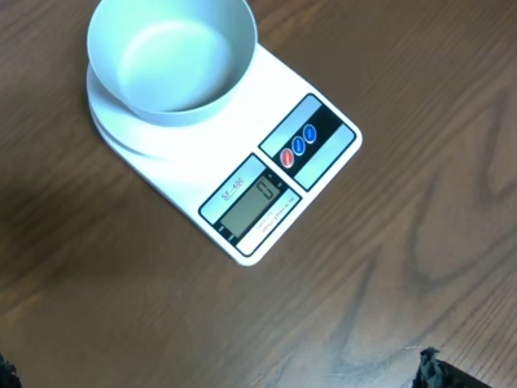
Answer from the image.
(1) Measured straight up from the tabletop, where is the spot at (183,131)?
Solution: 3.7 centimetres.
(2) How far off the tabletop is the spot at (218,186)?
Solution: 2.2 centimetres.
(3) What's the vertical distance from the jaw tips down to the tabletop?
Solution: 24.2 centimetres.
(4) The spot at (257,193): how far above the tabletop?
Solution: 1.8 centimetres.
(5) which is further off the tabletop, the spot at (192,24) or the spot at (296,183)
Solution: The spot at (192,24).
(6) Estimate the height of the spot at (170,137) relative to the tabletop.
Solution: 3.6 centimetres.
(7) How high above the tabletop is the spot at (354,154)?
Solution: 0.0 centimetres.
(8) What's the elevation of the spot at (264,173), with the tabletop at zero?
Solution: 1.9 centimetres.
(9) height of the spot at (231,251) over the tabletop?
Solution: 1.6 centimetres.
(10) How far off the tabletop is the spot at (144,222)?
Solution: 0.0 centimetres.
